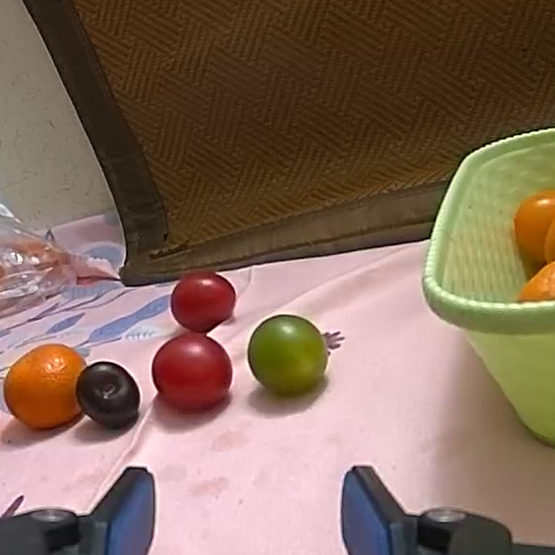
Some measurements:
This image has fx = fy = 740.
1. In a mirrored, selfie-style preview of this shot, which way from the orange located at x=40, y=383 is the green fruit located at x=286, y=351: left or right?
left
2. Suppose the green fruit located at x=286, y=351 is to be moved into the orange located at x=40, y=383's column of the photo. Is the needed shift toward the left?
yes
